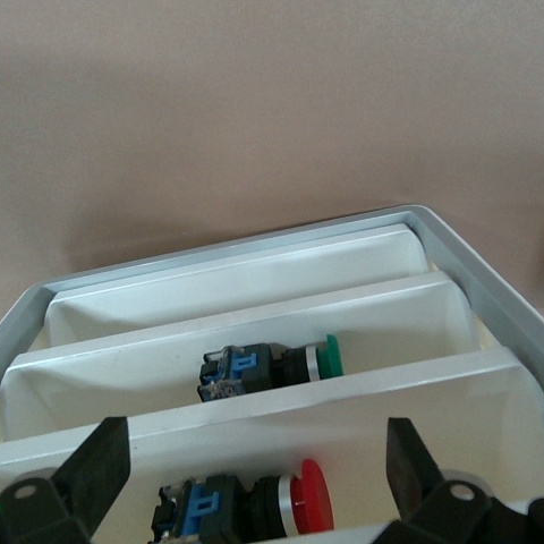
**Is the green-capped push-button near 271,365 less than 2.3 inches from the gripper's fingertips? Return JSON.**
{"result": false}

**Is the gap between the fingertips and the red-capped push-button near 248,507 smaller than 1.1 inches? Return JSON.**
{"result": false}

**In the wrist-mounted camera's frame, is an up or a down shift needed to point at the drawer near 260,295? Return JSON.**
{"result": "up"}

